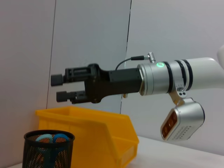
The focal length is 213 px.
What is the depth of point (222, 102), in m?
0.728
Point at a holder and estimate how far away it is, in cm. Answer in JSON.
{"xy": [49, 151], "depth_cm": 32.5}
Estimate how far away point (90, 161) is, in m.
0.448
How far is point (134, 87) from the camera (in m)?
0.378
